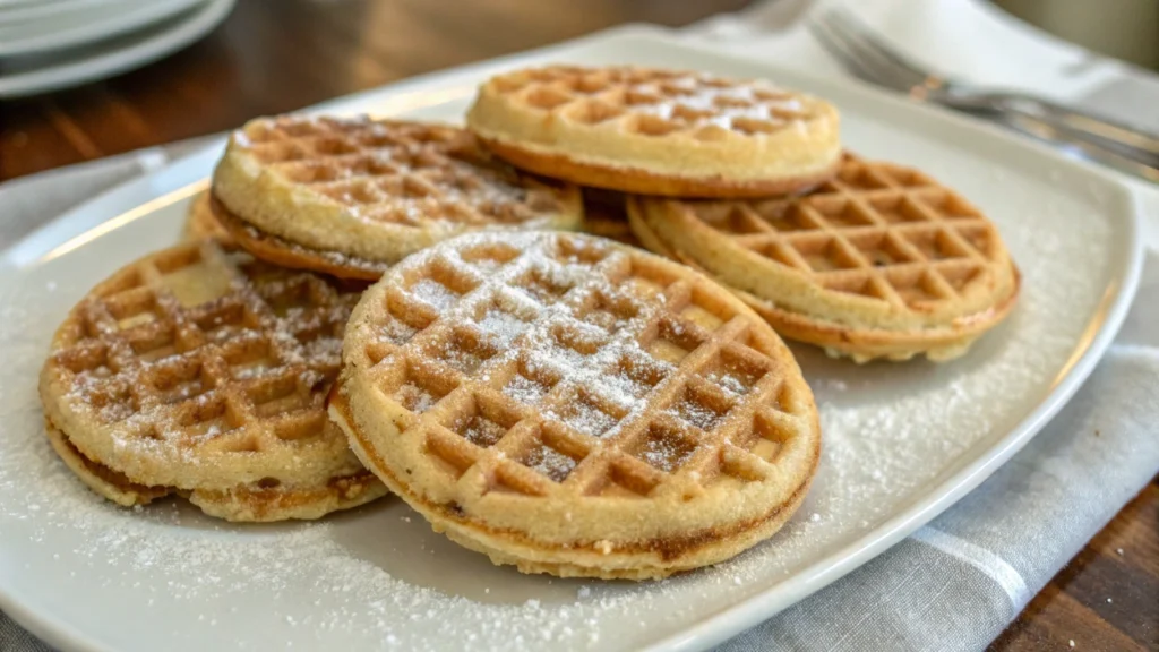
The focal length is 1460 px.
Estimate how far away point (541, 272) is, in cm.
33.4
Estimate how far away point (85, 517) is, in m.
0.288
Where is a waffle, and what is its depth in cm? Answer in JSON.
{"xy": [577, 408], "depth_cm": 29.8}
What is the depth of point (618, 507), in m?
0.272
